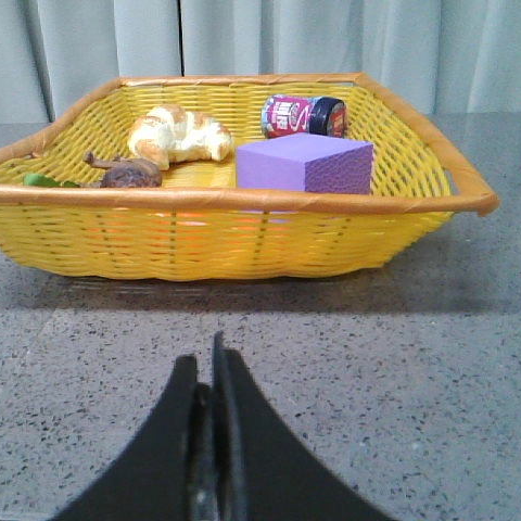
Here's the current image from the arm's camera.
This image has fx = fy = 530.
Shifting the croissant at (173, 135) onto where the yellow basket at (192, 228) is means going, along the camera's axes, 1 inch right, 4 inches down and 9 inches back.
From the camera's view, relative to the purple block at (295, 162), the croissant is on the left.
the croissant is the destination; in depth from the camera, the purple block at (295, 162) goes farther
